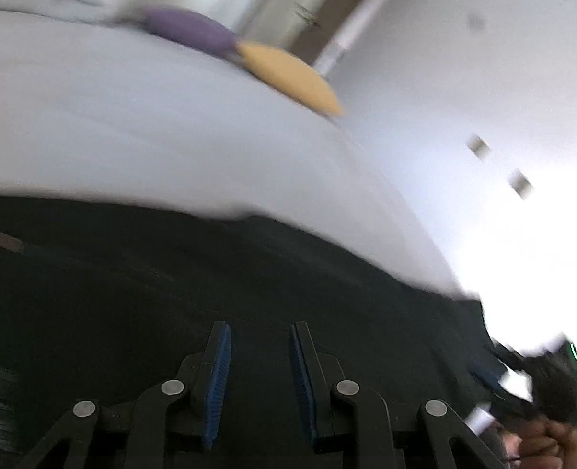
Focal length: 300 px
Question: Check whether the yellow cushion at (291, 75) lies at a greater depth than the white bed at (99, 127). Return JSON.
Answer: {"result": true}

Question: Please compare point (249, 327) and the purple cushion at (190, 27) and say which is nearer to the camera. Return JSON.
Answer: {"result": "point (249, 327)"}

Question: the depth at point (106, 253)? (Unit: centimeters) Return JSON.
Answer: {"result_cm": 17.7}

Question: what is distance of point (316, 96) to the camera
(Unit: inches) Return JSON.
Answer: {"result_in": 43.1}

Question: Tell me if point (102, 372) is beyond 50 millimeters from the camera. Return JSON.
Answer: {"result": true}

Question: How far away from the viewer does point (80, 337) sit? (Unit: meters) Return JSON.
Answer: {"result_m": 0.126}

